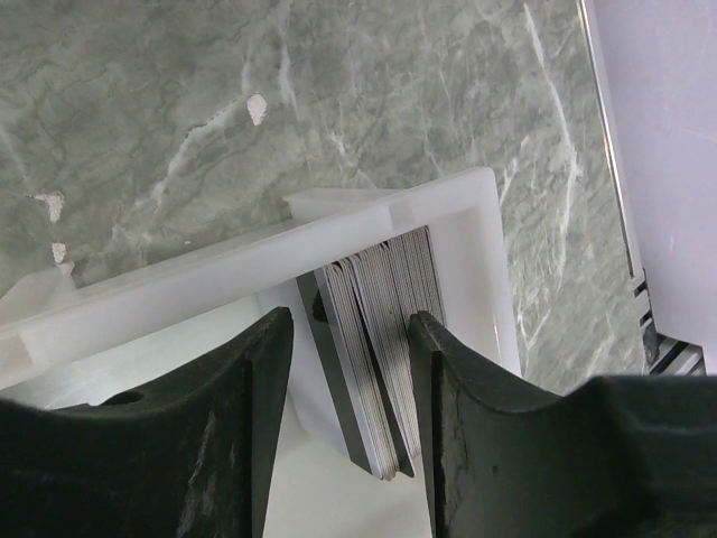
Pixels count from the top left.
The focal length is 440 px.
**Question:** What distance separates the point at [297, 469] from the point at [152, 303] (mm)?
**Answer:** About 144 mm apart.

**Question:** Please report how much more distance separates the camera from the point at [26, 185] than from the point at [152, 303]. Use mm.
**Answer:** By about 48 mm.

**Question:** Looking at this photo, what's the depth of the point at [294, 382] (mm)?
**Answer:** Somewhere near 188 mm.

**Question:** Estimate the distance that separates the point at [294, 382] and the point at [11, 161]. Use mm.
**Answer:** My estimate is 126 mm.

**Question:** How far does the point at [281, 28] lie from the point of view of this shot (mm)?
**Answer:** It's 169 mm away.

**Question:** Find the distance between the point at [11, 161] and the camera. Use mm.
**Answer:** 136 mm or so.

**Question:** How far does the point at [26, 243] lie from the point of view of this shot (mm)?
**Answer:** The point at [26, 243] sits about 141 mm away.

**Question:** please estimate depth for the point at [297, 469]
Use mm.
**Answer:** Roughly 205 mm from the viewpoint.

